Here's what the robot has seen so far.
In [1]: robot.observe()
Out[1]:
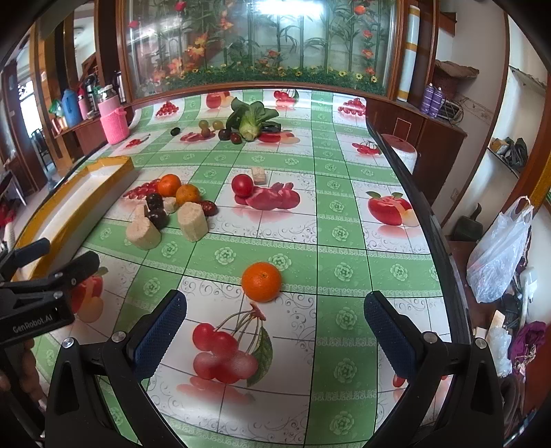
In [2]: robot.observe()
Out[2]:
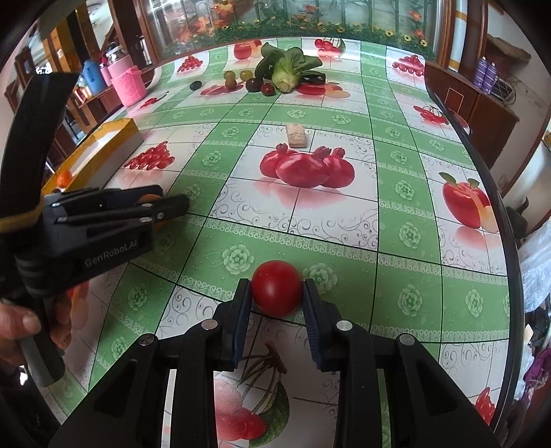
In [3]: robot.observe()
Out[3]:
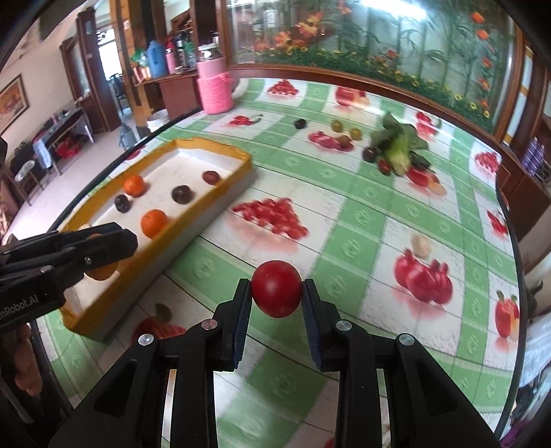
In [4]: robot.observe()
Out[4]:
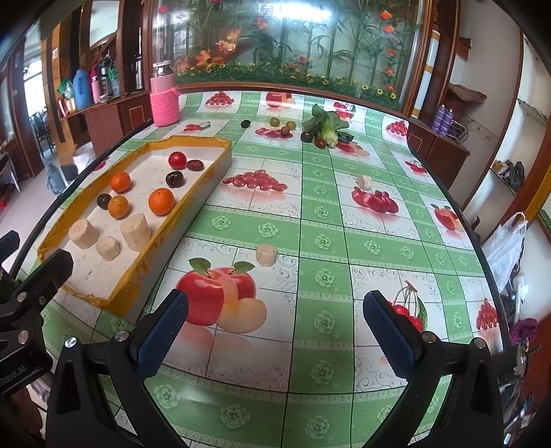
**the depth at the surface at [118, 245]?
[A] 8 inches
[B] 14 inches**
A

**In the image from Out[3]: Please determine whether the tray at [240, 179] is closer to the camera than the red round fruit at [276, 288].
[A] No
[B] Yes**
A

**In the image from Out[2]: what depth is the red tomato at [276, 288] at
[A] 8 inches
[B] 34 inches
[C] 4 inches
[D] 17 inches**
C

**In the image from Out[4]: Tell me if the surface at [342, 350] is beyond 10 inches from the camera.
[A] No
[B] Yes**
A

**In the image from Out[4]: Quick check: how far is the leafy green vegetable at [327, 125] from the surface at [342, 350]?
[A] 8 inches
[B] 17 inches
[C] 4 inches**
B

